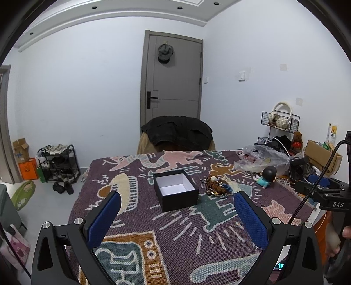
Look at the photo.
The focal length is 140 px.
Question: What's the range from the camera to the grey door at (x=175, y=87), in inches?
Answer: 68.1in.

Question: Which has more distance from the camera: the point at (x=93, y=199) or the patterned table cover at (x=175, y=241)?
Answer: That's the point at (x=93, y=199).

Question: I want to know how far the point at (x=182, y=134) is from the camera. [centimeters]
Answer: I'd estimate 90.1cm.

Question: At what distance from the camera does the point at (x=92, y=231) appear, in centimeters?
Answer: 6.1cm.

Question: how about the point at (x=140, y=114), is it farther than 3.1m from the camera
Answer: no

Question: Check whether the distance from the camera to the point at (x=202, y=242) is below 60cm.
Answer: yes

